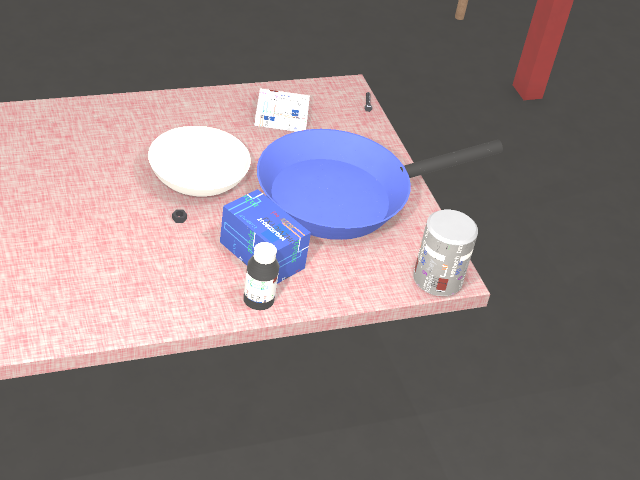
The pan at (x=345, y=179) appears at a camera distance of 6.0 ft.
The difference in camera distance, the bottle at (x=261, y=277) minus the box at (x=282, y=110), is -1.2 ft.
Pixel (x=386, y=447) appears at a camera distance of 7.3 ft.
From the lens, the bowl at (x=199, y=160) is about 6.0 ft away.
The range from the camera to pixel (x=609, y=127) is 10.3 ft.
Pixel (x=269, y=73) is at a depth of 10.3 ft.
